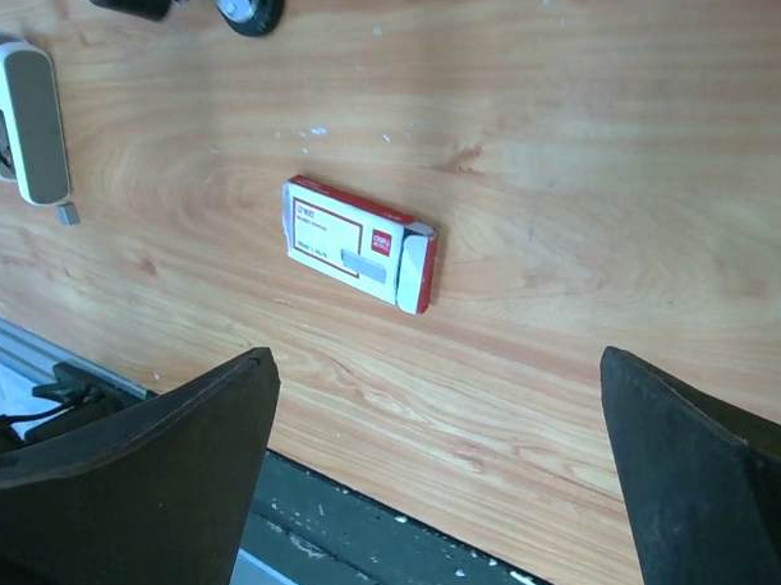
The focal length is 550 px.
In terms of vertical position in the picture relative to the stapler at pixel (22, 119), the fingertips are further down.
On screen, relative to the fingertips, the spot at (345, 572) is lower.
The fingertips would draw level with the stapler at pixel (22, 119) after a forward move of 8.8 inches.
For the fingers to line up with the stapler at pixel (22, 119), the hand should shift 10.2 inches left.
